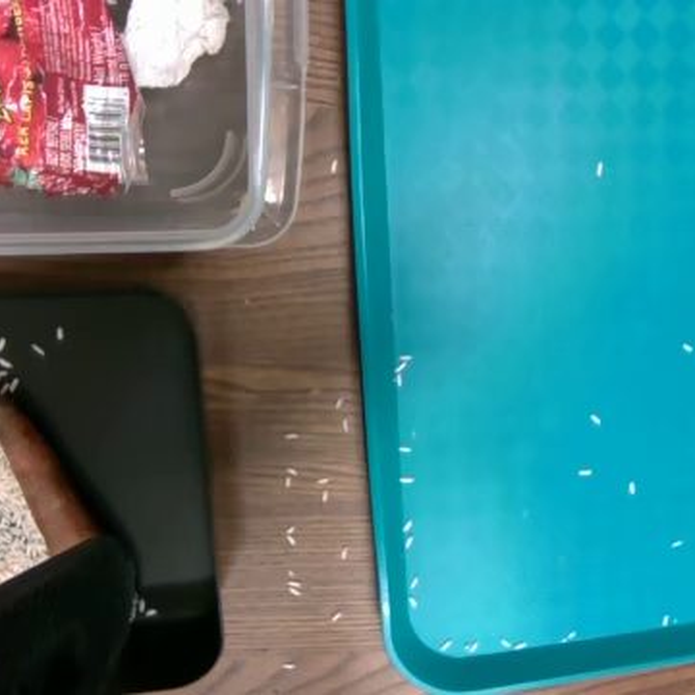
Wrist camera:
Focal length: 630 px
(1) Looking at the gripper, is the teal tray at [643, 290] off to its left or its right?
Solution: My answer: right.
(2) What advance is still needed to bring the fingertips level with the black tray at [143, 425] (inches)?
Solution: 7.1 inches.
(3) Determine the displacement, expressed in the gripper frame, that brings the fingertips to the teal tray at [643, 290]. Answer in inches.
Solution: Measured from the fingertips in the end effector's frame, the teal tray at [643, 290] lies 4.3 inches right, 1.7 inches down and 9.3 inches forward.
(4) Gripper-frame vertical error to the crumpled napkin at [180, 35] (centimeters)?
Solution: Move 7.5 centimeters up.
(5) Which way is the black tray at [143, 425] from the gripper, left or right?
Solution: Should be left.
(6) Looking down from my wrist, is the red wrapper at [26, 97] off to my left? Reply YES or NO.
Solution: YES
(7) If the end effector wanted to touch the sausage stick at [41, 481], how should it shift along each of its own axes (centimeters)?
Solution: You'd move 17.6 centimeters left, 10.5 centimeters down and 15.5 centimeters forward.
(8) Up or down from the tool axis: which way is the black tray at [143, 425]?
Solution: To aim directly at the black tray at [143, 425], the end effector must shift, in its own frame, down.
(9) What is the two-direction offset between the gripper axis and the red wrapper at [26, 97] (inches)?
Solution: The sideways and vertical offset from the gripper's axis to the red wrapper at [26, 97] is 6.1 inches left and 2.1 inches up.
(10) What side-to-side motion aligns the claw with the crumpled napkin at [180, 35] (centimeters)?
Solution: From here, 10.1 centimeters left.
